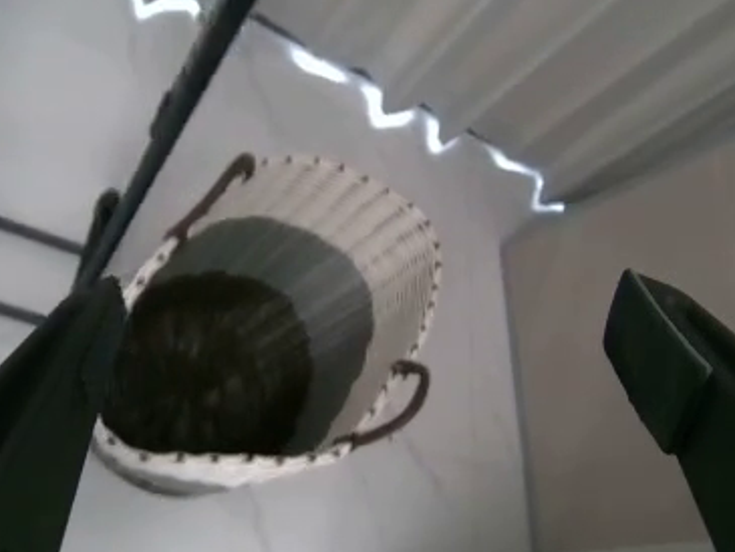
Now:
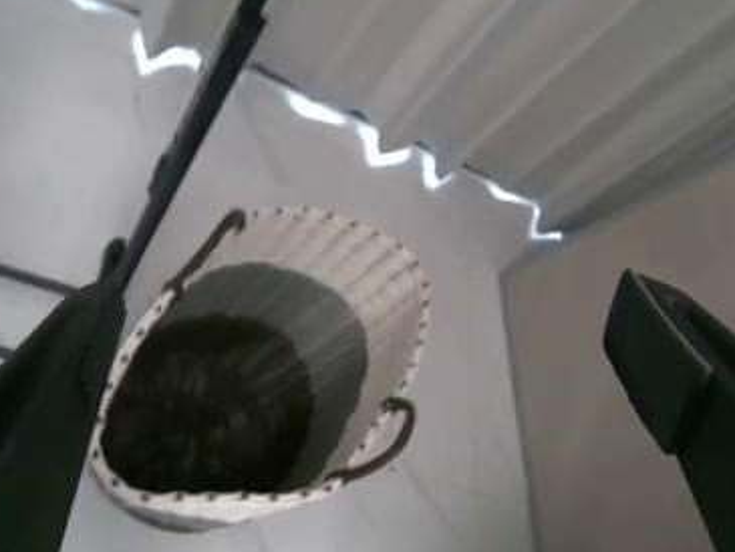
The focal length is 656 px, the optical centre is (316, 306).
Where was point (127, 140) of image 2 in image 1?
[122, 88]
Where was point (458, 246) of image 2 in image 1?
[460, 215]
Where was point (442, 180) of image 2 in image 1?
[445, 145]
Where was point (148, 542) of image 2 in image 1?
[139, 509]
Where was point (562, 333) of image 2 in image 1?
[564, 306]
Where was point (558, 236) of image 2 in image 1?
[561, 208]
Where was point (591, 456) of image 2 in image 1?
[589, 431]
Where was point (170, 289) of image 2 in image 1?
[172, 237]
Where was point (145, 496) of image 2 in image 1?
[144, 456]
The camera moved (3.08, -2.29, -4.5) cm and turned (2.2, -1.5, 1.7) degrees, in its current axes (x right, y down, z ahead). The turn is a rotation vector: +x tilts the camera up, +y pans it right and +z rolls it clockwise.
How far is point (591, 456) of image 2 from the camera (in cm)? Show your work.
Same point in image 1: (589, 431)
Lens distortion: small
With the camera's turn undone = (589, 431) rotated by (-2.2, 1.5, -1.7) degrees = (616, 450)
Parallax in x = 616 − 591 = 25 px
Pixels from centre = 616 − 316 = 300 px
Depth = (focal length × move right − pixels from centre × move ahead) ÷ parallax = (656 × 3.08 − 300 × (-4.5)) ÷ 25 = (2020.48 − (-1350)) ÷ 25 = 3370.48 ÷ 25 = 134.8 cm
